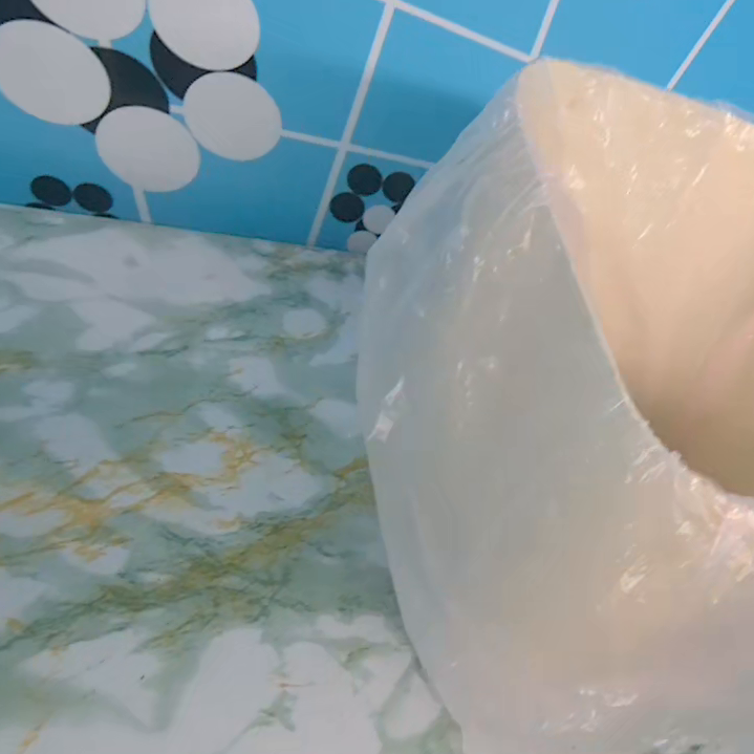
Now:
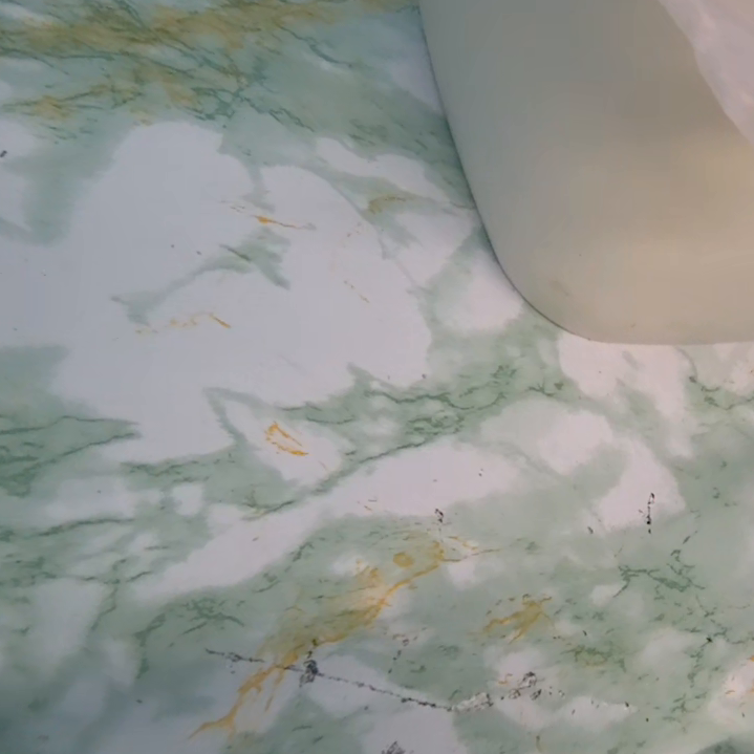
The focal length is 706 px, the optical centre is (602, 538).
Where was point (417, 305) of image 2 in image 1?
[373, 724]
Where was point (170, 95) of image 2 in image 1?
[233, 610]
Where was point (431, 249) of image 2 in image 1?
[384, 680]
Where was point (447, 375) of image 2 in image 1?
out of view
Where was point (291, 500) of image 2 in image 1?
out of view
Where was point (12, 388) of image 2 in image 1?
out of view
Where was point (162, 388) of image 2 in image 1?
out of view
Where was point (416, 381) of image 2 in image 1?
out of view
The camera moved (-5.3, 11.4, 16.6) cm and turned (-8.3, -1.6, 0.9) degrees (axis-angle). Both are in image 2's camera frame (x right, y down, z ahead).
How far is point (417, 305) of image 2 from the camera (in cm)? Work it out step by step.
Same point in image 1: (373, 724)
Lens distortion: small, but non-square pixels can throw off triangulation
Estimated depth ≈ 23.6 cm
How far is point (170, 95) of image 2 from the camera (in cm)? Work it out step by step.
Same point in image 1: (233, 610)
Lens distortion: small, but non-square pixels can throw off triangulation
Estimated depth ≈ 22.2 cm
